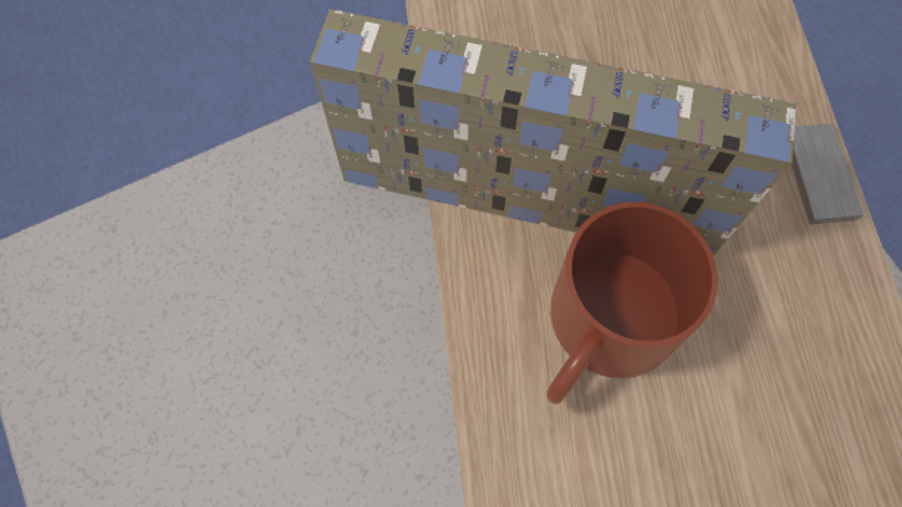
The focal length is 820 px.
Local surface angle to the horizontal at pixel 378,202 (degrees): 0
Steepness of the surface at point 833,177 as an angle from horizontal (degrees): 0
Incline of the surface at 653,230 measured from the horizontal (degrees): 90
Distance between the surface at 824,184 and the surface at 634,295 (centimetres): 14.8
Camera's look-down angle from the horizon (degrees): 70
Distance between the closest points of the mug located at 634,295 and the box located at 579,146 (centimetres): 0.6
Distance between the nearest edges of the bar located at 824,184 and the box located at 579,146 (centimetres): 6.0
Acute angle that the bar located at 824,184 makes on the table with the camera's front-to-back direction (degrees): 5
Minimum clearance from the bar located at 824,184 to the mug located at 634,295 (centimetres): 10.2
